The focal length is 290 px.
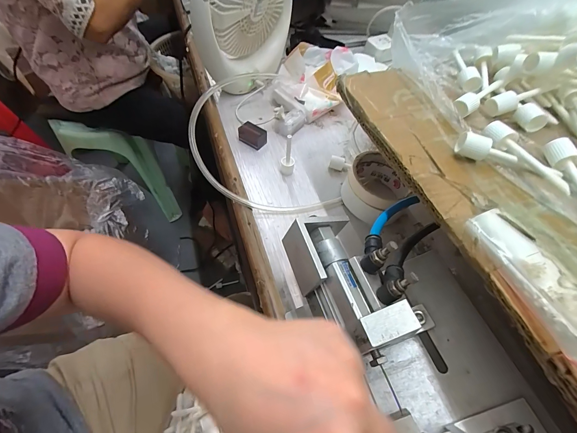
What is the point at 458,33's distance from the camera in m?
0.336

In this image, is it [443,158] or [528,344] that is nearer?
[528,344]

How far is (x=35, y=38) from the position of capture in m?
0.621

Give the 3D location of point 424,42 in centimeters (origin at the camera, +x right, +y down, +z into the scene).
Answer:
(16.2, -20.7, 34.1)

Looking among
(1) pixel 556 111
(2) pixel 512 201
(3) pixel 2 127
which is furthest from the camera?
(3) pixel 2 127

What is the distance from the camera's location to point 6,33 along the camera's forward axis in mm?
1090

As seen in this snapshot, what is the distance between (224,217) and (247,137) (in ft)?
1.958

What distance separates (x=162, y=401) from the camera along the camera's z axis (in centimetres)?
37.7

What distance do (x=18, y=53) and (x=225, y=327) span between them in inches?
55.45

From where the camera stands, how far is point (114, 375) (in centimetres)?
36.4

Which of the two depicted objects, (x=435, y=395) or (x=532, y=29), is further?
(x=532, y=29)

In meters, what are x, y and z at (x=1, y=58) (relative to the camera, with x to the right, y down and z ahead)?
(-1.032, -0.566, 1.027)

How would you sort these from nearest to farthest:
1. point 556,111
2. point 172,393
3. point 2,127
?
point 556,111
point 172,393
point 2,127

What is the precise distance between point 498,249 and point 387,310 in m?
0.079

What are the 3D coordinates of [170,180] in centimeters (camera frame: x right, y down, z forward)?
(-58.1, -17.6, 141.0)

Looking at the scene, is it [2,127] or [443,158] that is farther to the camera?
[2,127]

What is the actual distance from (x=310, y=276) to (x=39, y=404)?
32.1 cm

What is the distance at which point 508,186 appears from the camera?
225 mm

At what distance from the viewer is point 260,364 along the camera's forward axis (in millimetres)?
150

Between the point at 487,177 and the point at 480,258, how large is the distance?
0.085 meters

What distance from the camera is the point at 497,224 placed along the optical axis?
186mm

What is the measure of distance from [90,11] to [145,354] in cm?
59.9

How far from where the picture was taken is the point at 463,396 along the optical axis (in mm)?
221
